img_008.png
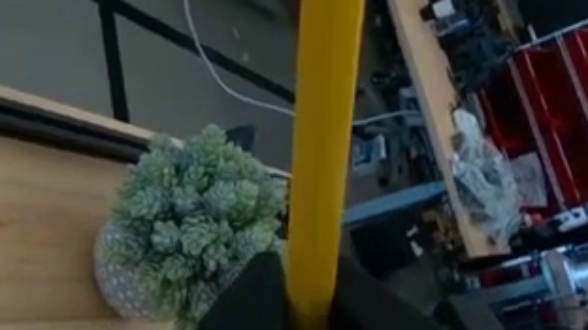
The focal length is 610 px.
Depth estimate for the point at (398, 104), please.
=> From the lens, the point at (398, 104) is about 13.1 ft away.
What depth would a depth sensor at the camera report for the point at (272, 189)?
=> The point at (272, 189) is at a depth of 1.4 ft.
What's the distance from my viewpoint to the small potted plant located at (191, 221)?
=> The depth at the small potted plant located at (191, 221) is 1.3 ft.
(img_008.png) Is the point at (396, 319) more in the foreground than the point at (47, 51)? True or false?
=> true
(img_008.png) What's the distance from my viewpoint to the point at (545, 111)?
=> The point at (545, 111) sits 14.0 ft from the camera.
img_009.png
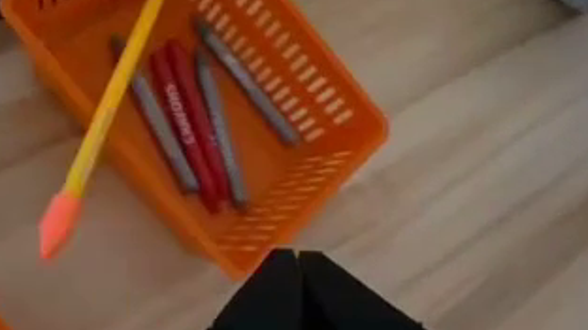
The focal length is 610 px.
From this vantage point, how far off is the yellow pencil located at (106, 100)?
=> The image puts the yellow pencil located at (106, 100) at a depth of 0.8 ft.
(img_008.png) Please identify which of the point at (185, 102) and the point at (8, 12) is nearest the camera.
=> Comparing the point at (185, 102) and the point at (8, 12), the smaller distance from the camera belongs to the point at (8, 12).
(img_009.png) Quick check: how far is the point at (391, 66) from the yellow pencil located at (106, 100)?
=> A string stretched from the point at (391, 66) to the yellow pencil located at (106, 100) would measure 0.6 ft.
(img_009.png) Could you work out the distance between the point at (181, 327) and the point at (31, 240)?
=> The actual distance between the point at (181, 327) and the point at (31, 240) is close to 0.3 ft.
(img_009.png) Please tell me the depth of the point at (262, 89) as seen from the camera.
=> The point at (262, 89) has a depth from the camera of 1.1 ft.
